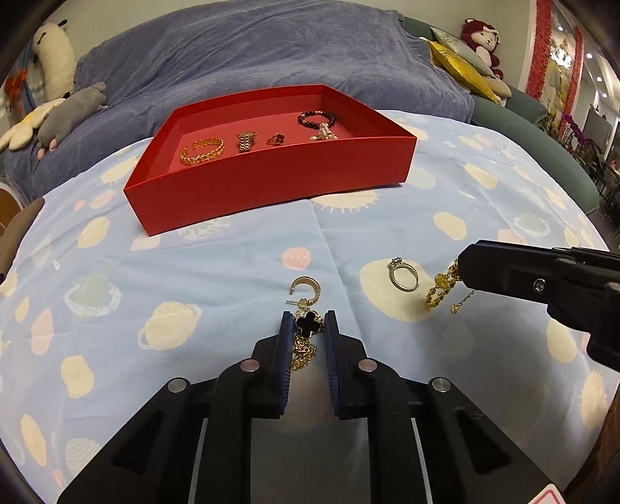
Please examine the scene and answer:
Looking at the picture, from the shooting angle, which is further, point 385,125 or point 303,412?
point 385,125

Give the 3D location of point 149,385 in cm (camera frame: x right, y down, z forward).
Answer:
(-8.8, 6.8, 9.6)

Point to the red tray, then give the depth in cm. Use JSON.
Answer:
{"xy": [271, 182], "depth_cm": 17.1}

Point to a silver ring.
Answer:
(403,274)

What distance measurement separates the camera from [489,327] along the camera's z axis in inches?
4.84

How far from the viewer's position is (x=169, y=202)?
0.494ft

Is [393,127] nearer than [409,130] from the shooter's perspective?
Yes

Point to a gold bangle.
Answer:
[202, 150]

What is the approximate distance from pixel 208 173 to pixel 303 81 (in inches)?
29.20

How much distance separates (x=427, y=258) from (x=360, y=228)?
2.15 inches

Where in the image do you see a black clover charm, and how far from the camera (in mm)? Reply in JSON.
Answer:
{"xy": [308, 325], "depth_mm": 123}

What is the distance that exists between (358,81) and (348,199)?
79.0 centimetres

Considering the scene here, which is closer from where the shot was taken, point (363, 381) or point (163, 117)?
point (363, 381)

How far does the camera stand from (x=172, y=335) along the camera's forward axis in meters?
0.12

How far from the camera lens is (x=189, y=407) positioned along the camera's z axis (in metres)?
0.06

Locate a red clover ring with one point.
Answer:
(276, 138)

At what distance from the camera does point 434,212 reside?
19.3 cm

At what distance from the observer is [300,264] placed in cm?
15.3

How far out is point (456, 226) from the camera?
0.18 meters

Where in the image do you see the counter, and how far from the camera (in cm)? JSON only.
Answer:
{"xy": [233, 271], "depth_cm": 14.7}

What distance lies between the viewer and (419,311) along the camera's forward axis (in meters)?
0.13

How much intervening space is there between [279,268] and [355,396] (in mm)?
97

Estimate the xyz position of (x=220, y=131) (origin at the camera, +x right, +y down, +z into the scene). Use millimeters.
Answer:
(-132, -187, 294)
